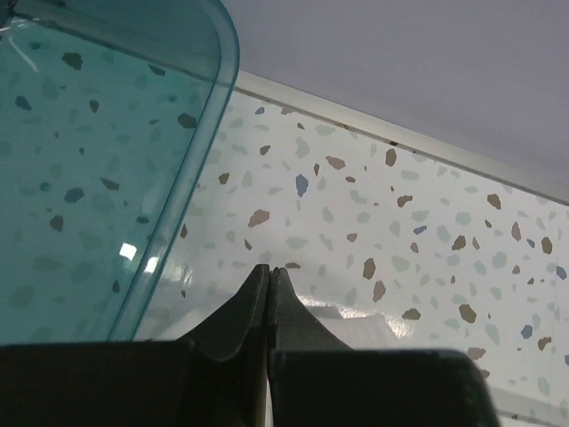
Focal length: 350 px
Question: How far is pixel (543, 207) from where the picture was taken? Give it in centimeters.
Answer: I'd say 38.9 cm.

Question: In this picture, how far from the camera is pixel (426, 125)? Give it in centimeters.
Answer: That's 36.4 cm.

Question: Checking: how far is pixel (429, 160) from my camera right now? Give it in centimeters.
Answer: Close to 37.0 cm.

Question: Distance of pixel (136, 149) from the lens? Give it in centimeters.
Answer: Approximately 31.0 cm.

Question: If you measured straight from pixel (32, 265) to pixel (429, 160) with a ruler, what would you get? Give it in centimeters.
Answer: I'd say 38.3 cm.

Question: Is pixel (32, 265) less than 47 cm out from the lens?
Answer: Yes

